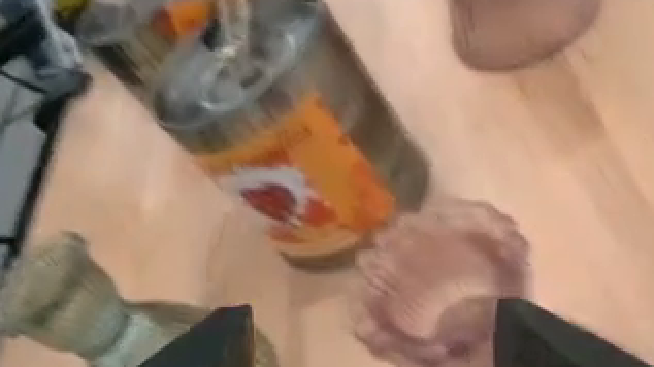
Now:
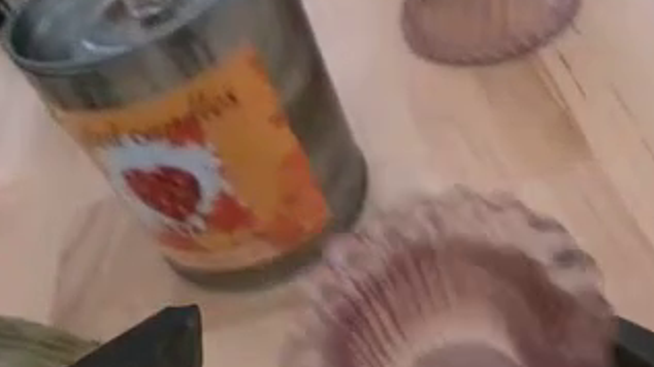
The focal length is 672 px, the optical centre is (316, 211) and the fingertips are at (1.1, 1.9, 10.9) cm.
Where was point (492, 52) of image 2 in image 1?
[525, 57]
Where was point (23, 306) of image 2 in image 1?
[182, 293]
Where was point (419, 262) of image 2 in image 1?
[431, 244]
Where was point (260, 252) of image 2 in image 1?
[345, 238]
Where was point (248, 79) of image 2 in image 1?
[317, 115]
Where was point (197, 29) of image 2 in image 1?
[277, 86]
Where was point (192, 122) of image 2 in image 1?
[281, 151]
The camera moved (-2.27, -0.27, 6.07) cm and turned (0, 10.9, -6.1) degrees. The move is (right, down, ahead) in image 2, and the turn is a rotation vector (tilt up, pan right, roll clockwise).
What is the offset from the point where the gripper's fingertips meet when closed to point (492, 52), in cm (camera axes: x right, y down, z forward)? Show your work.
Same point in image 1: (525, 57)
Lens distortion: small
Corrected for the turn = (525, 57) rotated by (0, -10.9, 6.1) degrees = (406, 79)
Disparity in x = 406 - 492 = -86 px
Pixels from centre = 406 - 316 = 90 px
Depth = (focal length * move right - pixels from centre * move ahead) / disparity = (672 * (-2.27) - 90 * 6.07) / (-86) = (-1525.44 - 546.3) / (-86) = -2071.74 / (-86) = 24.1 cm
Right of the camera = (x - centre x) * depth / focal length = (492 - 316) * 24.1 / 672 = 6.3 cm
Down from the camera = (y - centre y) * depth / focal length = (52 - 211) * 24.1 / 672 = -5.7 cm
From the fingertips = (right, down, depth) - fingertips = (6.3, -5.7, 24.1) - (1.1, 1.9, 10.9) = (5.2, -7.6, 13.2) cm
Would closing now pinch that exact spot? no
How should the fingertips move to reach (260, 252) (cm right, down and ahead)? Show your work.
Same point in image 1: (345, 238)
Lens distortion: small
Corrected for the turn = (345, 238) rotated by (0, -10.9, 6.1) degrees = (214, 234)
Disparity in x = 214 - 260 = -46 px
Pixels from centre = 214 - 316 = -102 px
Depth = (focal length * move right - pixels from centre * move ahead) / disparity = (672 * (-2.27) - (-102) * 6.07) / (-46) = (-1525.44 - (-619.14)) / (-46) = -906.3 / (-46) = 19.7 cm
Right of the camera = (x - centre x) * depth / focal length = (260 - 316) * 19.7 / 672 = -1.6 cm
Down from the camera = (y - centre y) * depth / focal length = (252 - 211) * 19.7 / 672 = 1.2 cm
From the fingertips = (right, down, depth) - fingertips = (-1.6, 1.2, 19.7) - (1.1, 1.9, 10.9) = (-2.7, -0.7, 8.8) cm
Would closing now pinch that exact spot? no
